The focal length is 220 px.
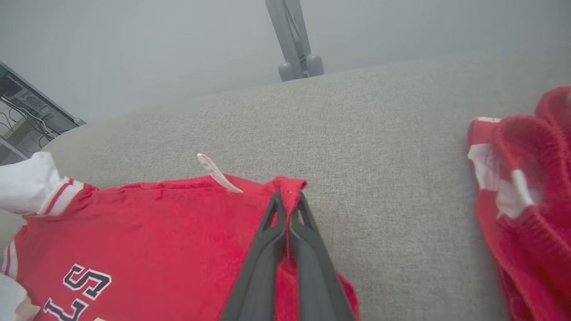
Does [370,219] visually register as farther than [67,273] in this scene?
No

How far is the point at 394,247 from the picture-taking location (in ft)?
0.45

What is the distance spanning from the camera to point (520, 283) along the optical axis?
94mm

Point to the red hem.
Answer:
[290,185]

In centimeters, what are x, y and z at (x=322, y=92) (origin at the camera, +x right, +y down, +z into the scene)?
(4.7, -8.0, 26.7)

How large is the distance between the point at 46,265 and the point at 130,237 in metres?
0.11

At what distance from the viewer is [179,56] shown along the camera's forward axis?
1.985 feet

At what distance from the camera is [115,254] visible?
19.5cm

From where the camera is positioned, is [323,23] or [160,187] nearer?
[160,187]

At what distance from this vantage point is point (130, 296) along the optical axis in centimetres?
16.6

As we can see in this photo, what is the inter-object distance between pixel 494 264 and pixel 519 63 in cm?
21.3

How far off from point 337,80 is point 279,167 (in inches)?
5.75

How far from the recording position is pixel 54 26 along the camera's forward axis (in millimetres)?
553

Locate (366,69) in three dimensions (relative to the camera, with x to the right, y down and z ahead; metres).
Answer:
(0.100, -0.109, 0.266)

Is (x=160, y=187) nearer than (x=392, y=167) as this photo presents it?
No

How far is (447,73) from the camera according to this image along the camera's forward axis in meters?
0.22

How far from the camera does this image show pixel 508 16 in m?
0.40

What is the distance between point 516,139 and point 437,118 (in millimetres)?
72
